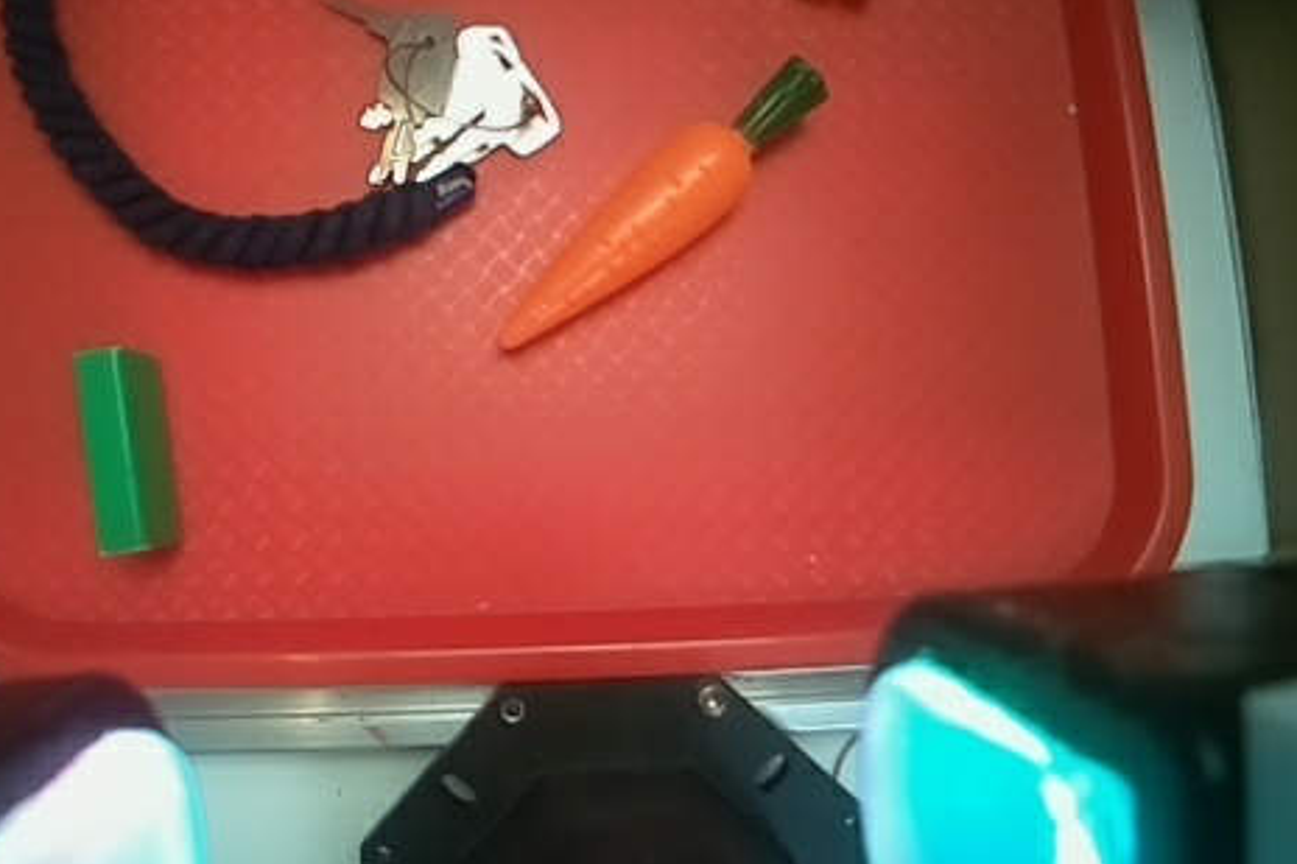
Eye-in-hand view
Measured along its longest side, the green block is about 6 centimetres.
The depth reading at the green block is 27 centimetres.
